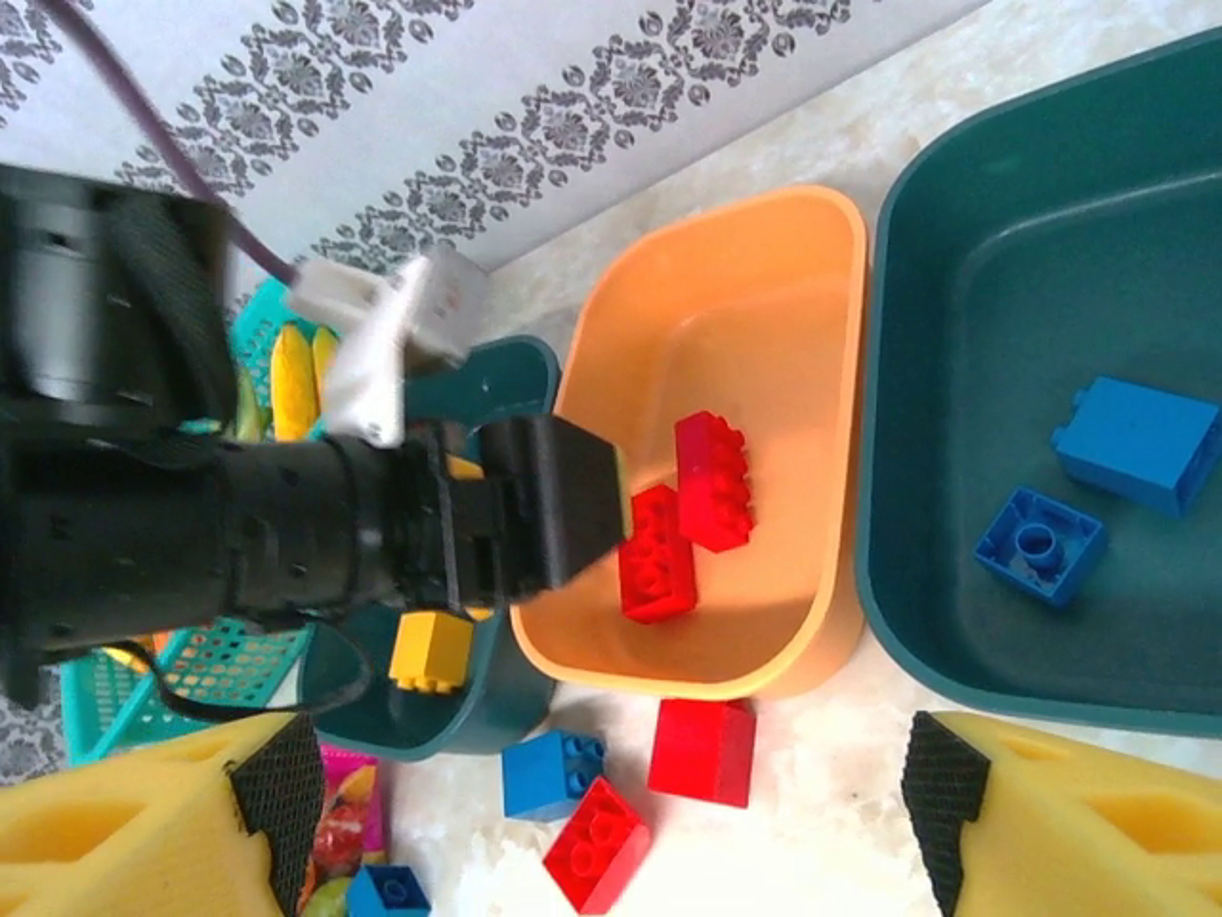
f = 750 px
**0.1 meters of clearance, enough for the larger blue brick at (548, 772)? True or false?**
true

